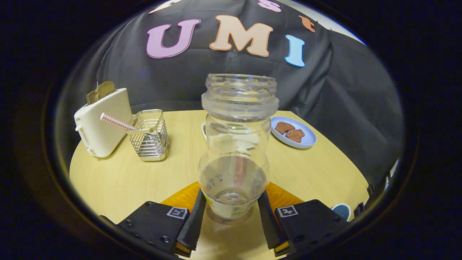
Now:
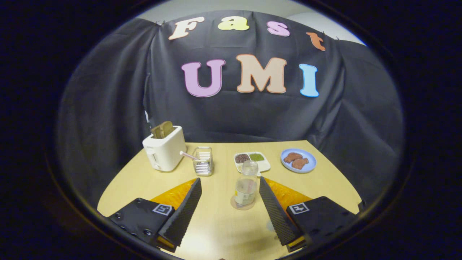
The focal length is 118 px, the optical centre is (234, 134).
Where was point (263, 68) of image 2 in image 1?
[246, 29]
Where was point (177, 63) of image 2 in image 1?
[145, 29]
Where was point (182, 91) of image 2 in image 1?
[142, 55]
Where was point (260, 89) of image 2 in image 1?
[239, 48]
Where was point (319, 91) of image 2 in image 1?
[306, 62]
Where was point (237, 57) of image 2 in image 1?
[217, 17]
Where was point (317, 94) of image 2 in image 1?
[302, 64]
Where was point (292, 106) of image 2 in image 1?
[274, 72]
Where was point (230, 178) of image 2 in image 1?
[197, 162]
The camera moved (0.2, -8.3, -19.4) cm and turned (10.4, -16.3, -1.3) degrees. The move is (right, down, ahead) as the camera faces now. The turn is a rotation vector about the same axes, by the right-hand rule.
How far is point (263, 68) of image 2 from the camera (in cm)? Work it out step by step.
Same point in image 1: (246, 29)
Lens distortion: too large to triangulate
Depth by eye ≈ 65.6 cm
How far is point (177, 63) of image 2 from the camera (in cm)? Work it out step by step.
Same point in image 1: (145, 29)
Lens distortion: too large to triangulate
Depth by eye ≈ 61.7 cm
